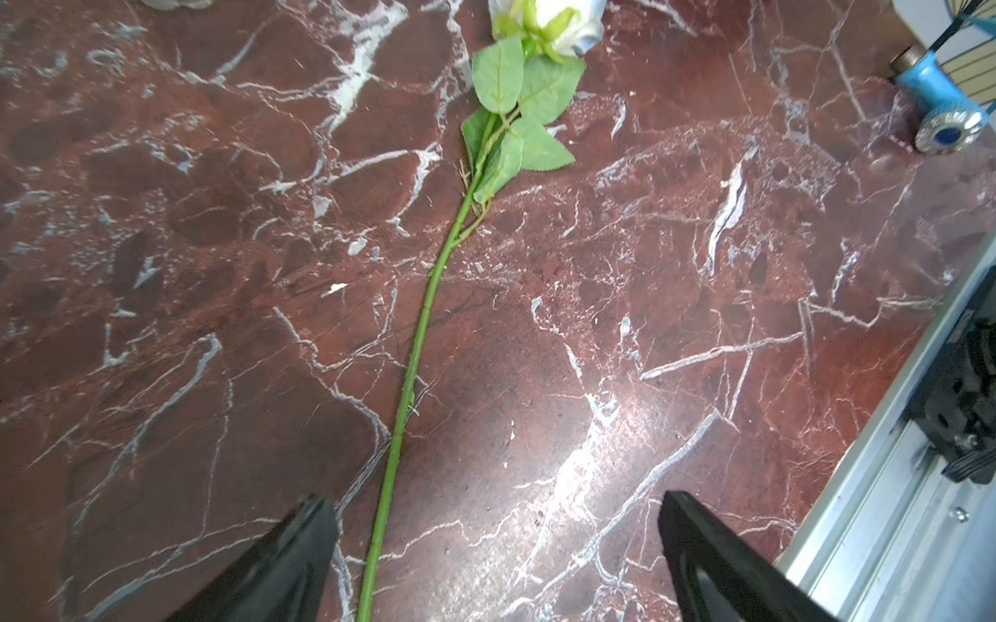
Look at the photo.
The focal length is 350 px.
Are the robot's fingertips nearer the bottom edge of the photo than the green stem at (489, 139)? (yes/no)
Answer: Yes.
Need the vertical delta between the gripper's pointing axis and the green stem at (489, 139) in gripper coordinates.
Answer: 7.8 cm up.
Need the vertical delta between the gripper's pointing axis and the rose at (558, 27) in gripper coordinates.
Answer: 13.8 cm up.
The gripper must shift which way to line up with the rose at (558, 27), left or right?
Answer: Right.
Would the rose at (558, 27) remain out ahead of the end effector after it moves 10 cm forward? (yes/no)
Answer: Yes.
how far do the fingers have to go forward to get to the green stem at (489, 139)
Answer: 19.2 cm.
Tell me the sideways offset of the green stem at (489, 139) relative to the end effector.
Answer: 0.5 cm to the left.
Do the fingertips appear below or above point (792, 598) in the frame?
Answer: Above.
